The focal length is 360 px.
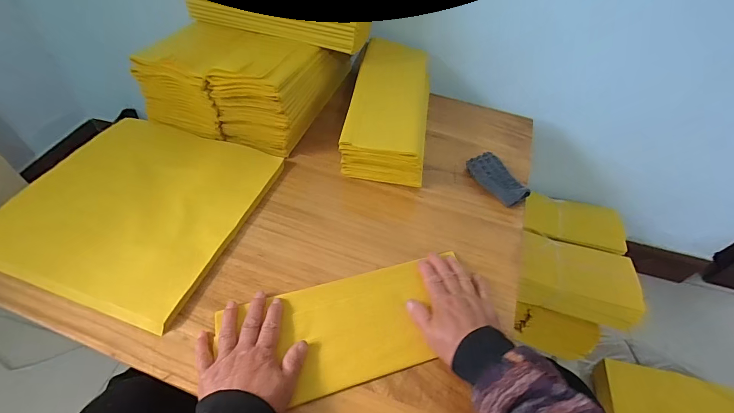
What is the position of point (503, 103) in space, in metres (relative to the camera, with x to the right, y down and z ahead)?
(0.479, -0.361, 1.262)

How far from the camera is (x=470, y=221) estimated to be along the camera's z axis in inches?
21.20

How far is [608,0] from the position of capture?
1010mm

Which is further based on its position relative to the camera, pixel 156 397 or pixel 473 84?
pixel 473 84

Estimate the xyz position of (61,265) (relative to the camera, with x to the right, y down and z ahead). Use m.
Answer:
(-0.380, 0.074, 0.447)

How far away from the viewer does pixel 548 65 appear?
1.145 m

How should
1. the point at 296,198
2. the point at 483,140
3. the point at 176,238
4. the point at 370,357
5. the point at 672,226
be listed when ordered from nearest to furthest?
the point at 370,357 → the point at 176,238 → the point at 296,198 → the point at 483,140 → the point at 672,226

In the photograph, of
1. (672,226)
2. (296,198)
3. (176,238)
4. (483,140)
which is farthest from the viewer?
(672,226)

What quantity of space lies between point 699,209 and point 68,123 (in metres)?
1.825

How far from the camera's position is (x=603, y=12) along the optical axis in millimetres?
1026

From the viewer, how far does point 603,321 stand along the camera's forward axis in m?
0.720

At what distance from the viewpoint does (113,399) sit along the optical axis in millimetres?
388

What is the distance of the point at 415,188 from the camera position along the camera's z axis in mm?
584

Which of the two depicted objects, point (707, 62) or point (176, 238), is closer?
point (176, 238)

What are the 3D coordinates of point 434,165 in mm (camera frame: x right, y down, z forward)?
(118, -71, 626)

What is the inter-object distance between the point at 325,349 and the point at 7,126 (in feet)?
3.937

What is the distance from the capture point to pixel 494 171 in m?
0.577

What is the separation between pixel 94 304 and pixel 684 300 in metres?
1.422

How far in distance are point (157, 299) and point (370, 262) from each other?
26.2 centimetres

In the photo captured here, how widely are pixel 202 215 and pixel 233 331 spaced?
18.7 cm

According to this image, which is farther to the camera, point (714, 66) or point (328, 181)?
point (714, 66)

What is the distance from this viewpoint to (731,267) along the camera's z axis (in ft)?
3.111

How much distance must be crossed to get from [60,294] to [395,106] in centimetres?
52.6
